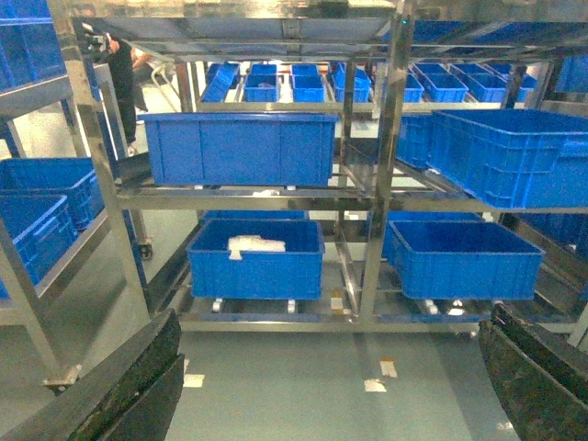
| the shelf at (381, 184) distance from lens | 34.3 in |
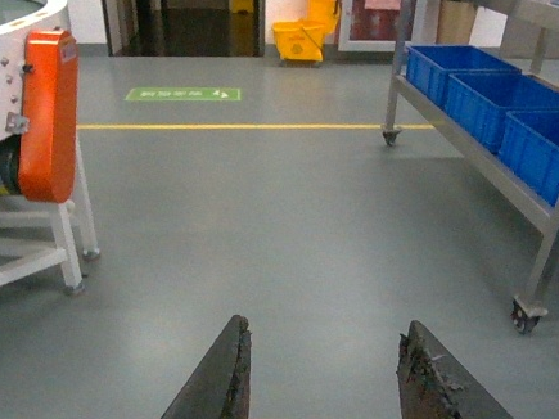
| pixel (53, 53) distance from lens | 50.5 in |
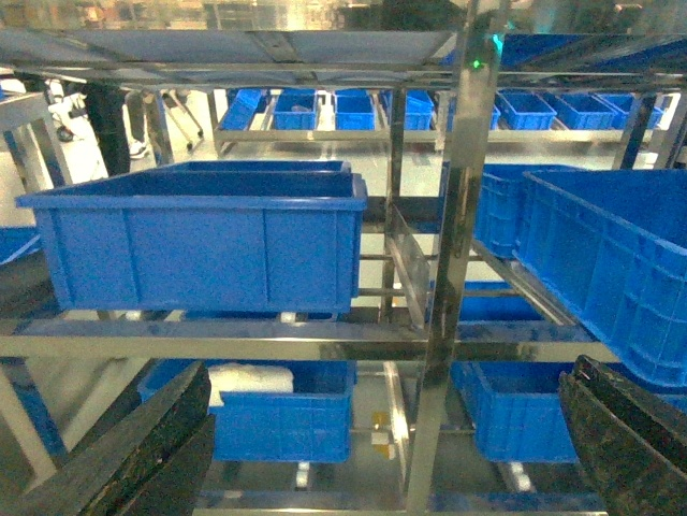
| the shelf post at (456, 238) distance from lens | 19.5 in |
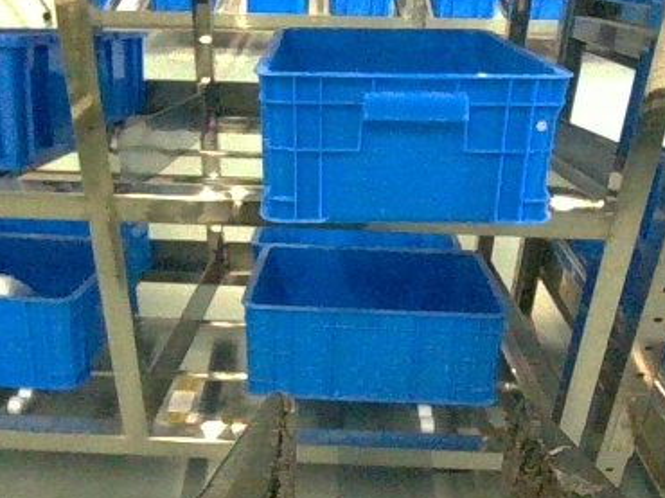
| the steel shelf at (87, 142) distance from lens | 33.8 in |
